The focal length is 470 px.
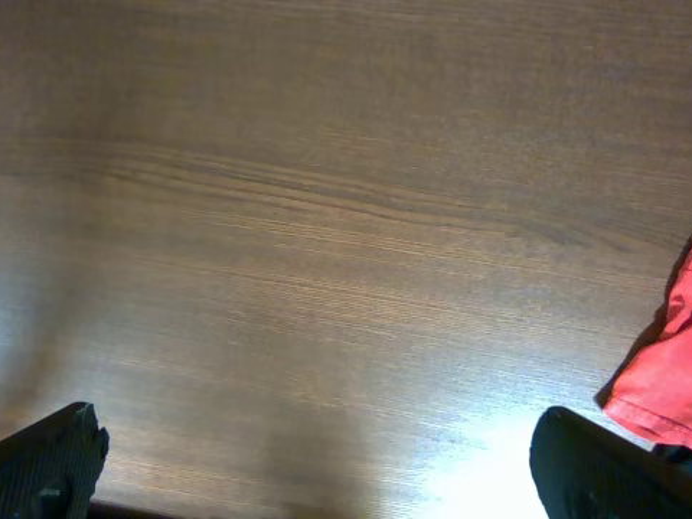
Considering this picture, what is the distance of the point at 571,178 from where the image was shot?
1.397ft

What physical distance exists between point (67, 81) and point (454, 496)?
53.8 centimetres

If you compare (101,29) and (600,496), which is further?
(101,29)

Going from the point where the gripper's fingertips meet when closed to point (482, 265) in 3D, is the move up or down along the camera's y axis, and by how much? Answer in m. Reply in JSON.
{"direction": "up", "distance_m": 0.029}

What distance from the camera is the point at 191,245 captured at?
435mm

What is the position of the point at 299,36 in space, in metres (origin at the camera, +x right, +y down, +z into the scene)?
(-0.043, -0.204, 0.424)

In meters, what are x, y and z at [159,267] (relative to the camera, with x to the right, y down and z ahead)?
(-0.179, 0.008, 0.436)

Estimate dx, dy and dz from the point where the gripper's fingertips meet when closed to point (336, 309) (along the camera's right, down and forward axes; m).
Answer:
(-0.003, 0.011, 0.340)

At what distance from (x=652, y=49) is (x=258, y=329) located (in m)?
0.43

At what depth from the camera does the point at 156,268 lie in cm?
43.6

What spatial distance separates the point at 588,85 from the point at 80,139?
0.47 metres

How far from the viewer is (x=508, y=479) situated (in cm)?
43.8

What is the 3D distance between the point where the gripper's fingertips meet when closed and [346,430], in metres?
0.37

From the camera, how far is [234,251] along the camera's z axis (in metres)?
0.43

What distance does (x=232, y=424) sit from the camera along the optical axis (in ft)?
1.45

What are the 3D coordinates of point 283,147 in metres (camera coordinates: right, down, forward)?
(-0.058, -0.103, 0.429)

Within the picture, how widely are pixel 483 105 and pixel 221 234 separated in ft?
0.87

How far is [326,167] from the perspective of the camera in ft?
1.41

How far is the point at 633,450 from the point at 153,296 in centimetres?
42.9

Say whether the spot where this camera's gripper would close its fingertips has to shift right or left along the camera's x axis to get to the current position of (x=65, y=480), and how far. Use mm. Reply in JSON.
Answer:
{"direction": "left", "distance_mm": 44}

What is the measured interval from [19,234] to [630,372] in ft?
1.92

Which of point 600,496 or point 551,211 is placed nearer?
point 600,496

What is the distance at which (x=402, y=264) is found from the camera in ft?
1.42

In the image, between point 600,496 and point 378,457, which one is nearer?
point 600,496

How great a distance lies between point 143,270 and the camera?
437 mm
